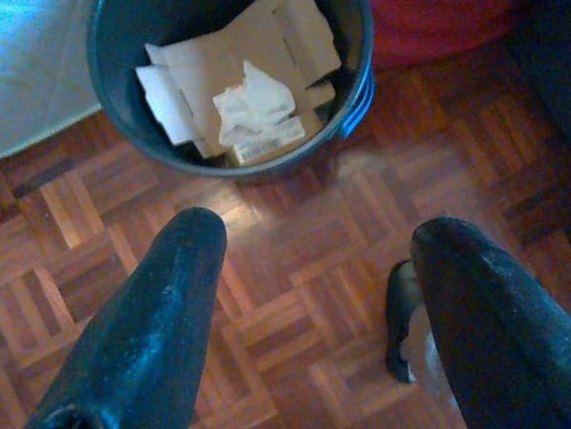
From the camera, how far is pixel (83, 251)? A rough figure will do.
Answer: 664 mm
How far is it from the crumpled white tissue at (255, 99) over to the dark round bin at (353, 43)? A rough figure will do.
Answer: 142 mm
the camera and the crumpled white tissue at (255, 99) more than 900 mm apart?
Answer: No
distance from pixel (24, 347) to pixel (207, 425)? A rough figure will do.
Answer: 341 mm
